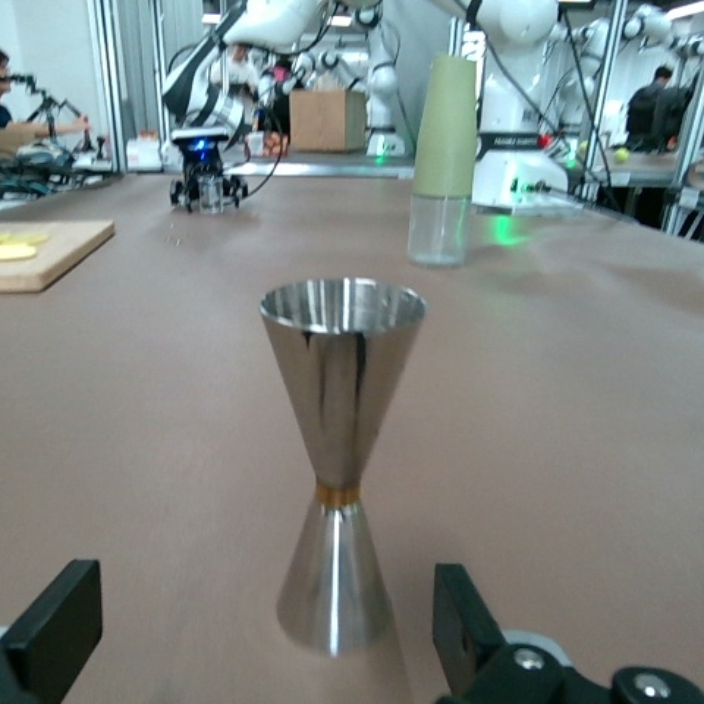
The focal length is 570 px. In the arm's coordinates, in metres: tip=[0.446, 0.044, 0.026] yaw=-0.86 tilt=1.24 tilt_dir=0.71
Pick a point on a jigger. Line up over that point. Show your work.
Jigger: at (341, 333)
Going straight down, the gripper lands at: (275, 673)
Offset right in the picture ≈ 0.019 m
Offset up in the picture ≈ 0.007 m
Picture right, in the arm's axes = (cos(yaw), sin(yaw)) = (cos(-0.86), sin(-0.86)) = (0.652, -0.758)
Picture up, in the arm's axes = (-sin(yaw), cos(yaw)) = (0.758, 0.652)
Move = offset right × picture right + offset up × picture up = 0.019 × (0.652, -0.758) + 0.007 × (0.758, 0.652) = (0.018, -0.010) m
Target = tip + move = (0.446, 0.044) + (0.018, -0.010) = (0.464, 0.034) m
Distance to move = √(0.018² + (-0.010)²) = 0.021 m
Lined up before the move (within 0.02 m)? 0.021 ≥ 0.02, so no
